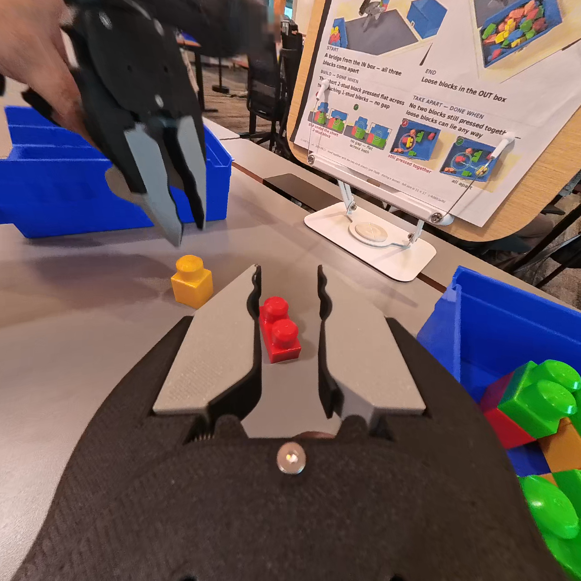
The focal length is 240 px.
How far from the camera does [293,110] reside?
1.204 feet

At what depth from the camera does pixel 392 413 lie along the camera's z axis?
0.062m

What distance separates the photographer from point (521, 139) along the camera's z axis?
0.234 metres

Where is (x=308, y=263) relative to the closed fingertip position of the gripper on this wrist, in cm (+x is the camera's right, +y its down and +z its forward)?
(2.8, -2.8, 23.0)

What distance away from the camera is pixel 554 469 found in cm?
21.5

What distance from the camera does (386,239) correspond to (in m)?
0.457

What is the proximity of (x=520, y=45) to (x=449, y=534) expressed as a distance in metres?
0.358

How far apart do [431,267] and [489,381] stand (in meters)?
0.211

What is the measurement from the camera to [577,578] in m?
0.133

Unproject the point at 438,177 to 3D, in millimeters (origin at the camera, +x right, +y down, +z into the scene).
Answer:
(171, -130, 281)

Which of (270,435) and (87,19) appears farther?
(270,435)

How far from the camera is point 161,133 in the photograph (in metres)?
0.203

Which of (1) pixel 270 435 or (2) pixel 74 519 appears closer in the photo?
(2) pixel 74 519

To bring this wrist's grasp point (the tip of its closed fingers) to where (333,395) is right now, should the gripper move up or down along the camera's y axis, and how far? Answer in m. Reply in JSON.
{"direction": "down", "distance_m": 0.045}

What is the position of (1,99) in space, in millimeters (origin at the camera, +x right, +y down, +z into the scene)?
(-796, -526, 671)

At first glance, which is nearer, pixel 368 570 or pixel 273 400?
pixel 368 570

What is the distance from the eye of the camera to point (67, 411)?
196 millimetres

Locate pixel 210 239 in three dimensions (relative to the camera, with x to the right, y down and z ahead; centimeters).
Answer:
(-12.6, -8.0, 38.5)

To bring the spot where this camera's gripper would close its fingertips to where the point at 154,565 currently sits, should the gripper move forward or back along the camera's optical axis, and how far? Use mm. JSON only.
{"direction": "back", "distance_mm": 115}

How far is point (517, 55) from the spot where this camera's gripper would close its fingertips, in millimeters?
291

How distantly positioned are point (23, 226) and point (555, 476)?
0.585m

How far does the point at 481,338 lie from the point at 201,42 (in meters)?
0.352

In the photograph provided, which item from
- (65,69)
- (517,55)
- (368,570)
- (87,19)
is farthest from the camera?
(517,55)

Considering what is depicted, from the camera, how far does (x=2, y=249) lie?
0.989ft

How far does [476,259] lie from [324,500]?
1.865ft

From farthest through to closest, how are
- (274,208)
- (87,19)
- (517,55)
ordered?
1. (274,208)
2. (517,55)
3. (87,19)

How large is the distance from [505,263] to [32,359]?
2699 mm
